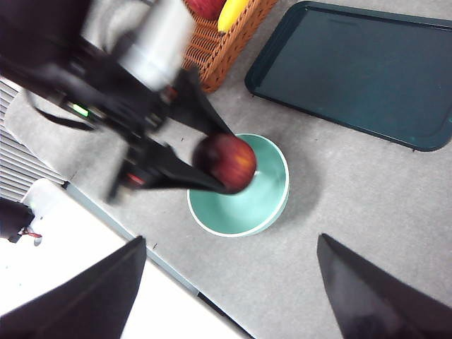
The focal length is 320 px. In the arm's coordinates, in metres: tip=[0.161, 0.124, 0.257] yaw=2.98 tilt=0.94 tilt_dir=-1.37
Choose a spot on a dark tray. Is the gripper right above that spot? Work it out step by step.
Dark tray: pixel (366, 70)
Spot straight below the gripper: (335, 301)
Gap right in the image ≈ 0.076 m
Gap up in the image ≈ 0.259 m
Image right, in the arm's axes = (cos(yaw), sin(yaw)) = (cos(2.98), sin(2.98)) = (-0.987, 0.161)
Image up, in the arm's axes = (-sin(yaw), cos(yaw)) = (-0.161, -0.987)
Move = gap right · image right + gap up · image up = 0.076 · (-0.987, 0.161) + 0.259 · (-0.161, -0.987) = (-0.117, -0.243) m
Target = tip + move = (0.161, 0.124) + (-0.117, -0.243) = (0.044, -0.119) m
Length of the move = √((-0.117)² + (-0.243)²) = 0.270 m
Lined up (within 0.02 m)? 0.270 ≥ 0.02, so no
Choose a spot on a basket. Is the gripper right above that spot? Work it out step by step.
Basket: pixel (212, 58)
Spot straight below the gripper: (335, 301)
Gap right in the image ≈ -0.105 m
Gap up in the image ≈ 0.300 m
Image right, in the arm's axes = (cos(yaw), sin(yaw)) = (cos(2.98), sin(2.98)) = (-0.987, 0.161)
Image up, in the arm's axes = (-sin(yaw), cos(yaw)) = (-0.161, -0.987)
Move = gap right · image right + gap up · image up = -0.105 · (-0.987, 0.161) + 0.300 · (-0.161, -0.987) = (0.055, -0.313) m
Target = tip + move = (0.161, 0.124) + (0.055, -0.313) = (0.216, -0.189) m
Length of the move = √(0.055² + (-0.313)²) = 0.318 m
Lined up (within 0.02 m)? 0.318 ≥ 0.02, so no
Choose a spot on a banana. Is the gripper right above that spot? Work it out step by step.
Banana: pixel (231, 10)
Spot straight below the gripper: (335, 301)
Gap right in the image ≈ -0.078 m
Gap up in the image ≈ 0.380 m
Image right, in the arm's axes = (cos(yaw), sin(yaw)) = (cos(2.98), sin(2.98)) = (-0.987, 0.161)
Image up, in the arm's axes = (-sin(yaw), cos(yaw)) = (-0.161, -0.987)
Move = gap right · image right + gap up · image up = -0.078 · (-0.987, 0.161) + 0.380 · (-0.161, -0.987) = (0.016, -0.388) m
Target = tip + move = (0.161, 0.124) + (0.016, -0.388) = (0.177, -0.264) m
Length of the move = √(0.016² + (-0.388)²) = 0.388 m
Lined up (within 0.02 m)? 0.388 ≥ 0.02, so no
